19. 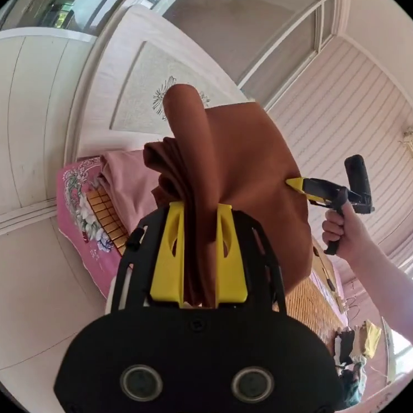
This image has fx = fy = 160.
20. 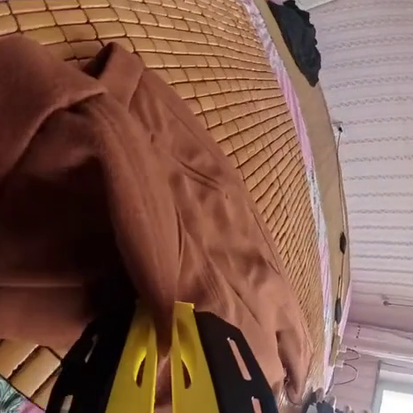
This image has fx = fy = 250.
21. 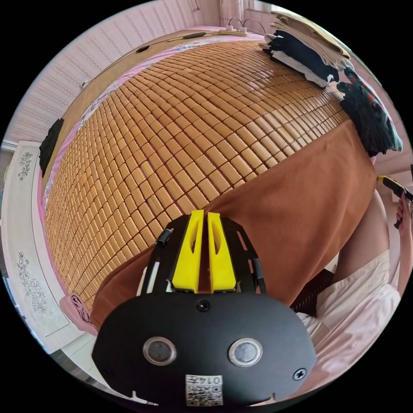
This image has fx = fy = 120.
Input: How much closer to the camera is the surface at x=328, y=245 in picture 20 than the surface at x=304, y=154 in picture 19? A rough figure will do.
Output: 628 mm
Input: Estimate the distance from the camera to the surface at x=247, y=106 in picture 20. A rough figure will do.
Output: about 516 mm
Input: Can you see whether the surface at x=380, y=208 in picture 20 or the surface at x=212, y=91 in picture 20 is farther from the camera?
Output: the surface at x=380, y=208 in picture 20
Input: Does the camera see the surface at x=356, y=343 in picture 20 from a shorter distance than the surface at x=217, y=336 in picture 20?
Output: no
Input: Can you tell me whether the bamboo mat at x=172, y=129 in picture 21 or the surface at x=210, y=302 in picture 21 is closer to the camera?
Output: the surface at x=210, y=302 in picture 21
